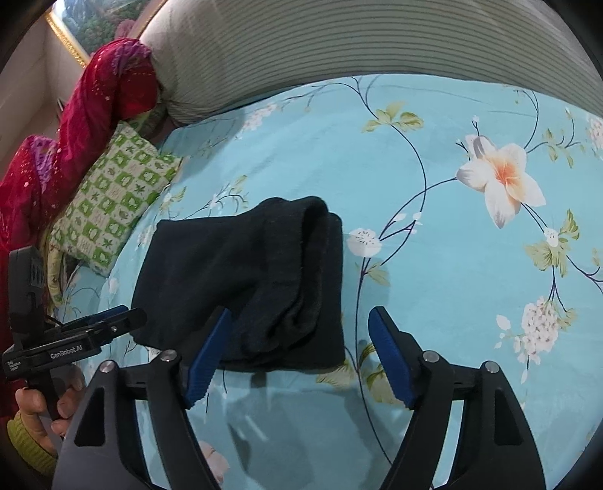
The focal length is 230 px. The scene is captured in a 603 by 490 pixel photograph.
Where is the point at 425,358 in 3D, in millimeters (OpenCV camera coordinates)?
(47, 40, 70)

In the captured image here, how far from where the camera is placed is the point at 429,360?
0.069 metres

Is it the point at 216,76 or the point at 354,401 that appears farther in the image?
the point at 216,76

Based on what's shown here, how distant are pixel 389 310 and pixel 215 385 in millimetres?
168

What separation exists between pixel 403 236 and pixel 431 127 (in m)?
0.131

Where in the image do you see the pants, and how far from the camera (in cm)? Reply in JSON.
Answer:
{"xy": [241, 283], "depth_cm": 15.0}

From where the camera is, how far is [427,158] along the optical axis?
0.624 ft

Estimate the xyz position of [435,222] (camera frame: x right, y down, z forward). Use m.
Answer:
(0.114, -0.023, 0.169)

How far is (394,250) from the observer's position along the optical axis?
0.176 meters

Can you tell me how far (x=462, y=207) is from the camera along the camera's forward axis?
0.162 meters

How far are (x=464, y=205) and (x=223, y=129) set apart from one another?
0.404m

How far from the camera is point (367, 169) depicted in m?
0.214

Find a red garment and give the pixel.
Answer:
(87, 124)

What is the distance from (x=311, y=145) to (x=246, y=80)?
22.2 centimetres

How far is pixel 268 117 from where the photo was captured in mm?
314

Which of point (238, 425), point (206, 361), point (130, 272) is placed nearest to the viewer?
point (206, 361)

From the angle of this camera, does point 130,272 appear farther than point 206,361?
Yes

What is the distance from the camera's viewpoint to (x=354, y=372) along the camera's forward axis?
5.80 inches

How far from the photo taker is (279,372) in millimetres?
168
